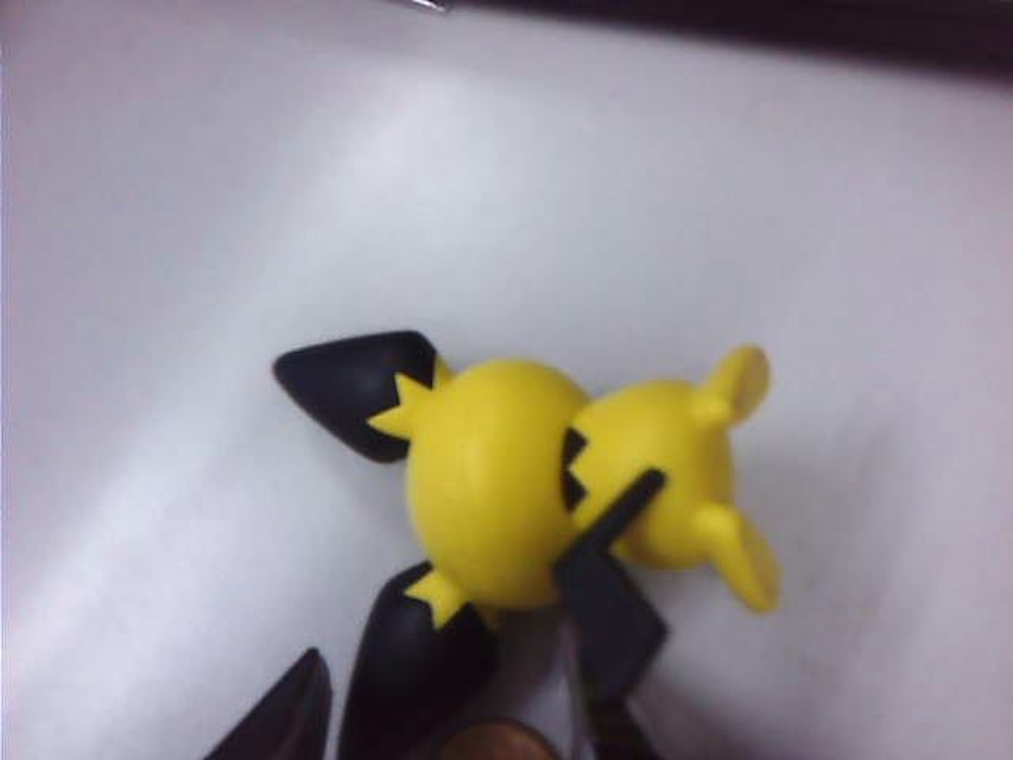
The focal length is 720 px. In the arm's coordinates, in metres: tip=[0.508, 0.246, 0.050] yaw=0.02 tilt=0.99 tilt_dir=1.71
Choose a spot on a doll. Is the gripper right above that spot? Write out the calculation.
Doll: pixel (546, 482)
Going straight down, the gripper lands at: (448, 657)
Offset right in the picture ≈ 0.015 m
Offset up in the picture ≈ 0.020 m
Picture right, in the arm's axes = (cos(yaw), sin(yaw)) = (cos(0.02), sin(0.02)) = (1.000, 0.020)
Picture up, in the arm's axes = (-sin(yaw), cos(yaw)) = (-0.020, 1.000)
Move = offset right · picture right + offset up · picture up = 0.015 · (1.000, 0.020) + 0.020 · (-0.020, 1.000) = (0.015, 0.020) m
Goal = tip + move = (0.508, 0.246) + (0.015, 0.020) = (0.523, 0.266) m
Length of the move = √(0.015² + 0.020²) = 0.025 m
Lined up (within 0.02 m)? 0.025 ≥ 0.02, so no
